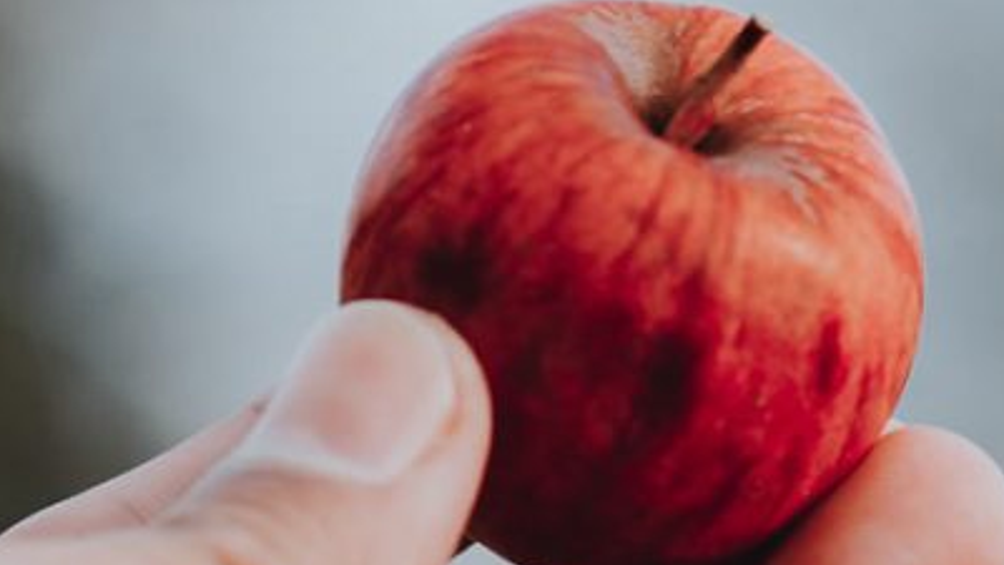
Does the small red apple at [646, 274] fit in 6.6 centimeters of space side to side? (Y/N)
Y
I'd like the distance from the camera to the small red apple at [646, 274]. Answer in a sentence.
I'd say 26.9 centimeters.
